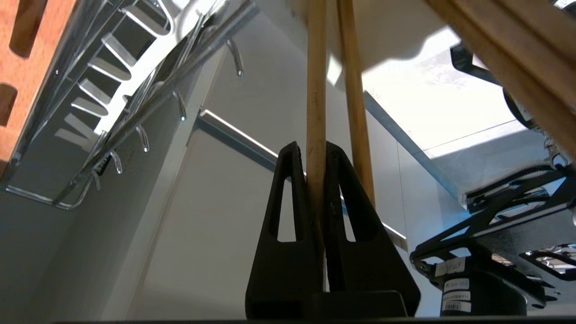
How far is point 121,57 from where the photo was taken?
0.245m

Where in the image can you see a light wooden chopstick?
(316,89)

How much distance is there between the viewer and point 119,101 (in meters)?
0.292

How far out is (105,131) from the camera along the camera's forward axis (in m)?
0.331

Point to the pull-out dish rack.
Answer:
[135, 89]

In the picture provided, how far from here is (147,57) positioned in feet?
0.816

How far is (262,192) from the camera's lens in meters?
0.478

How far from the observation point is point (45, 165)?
34.1cm
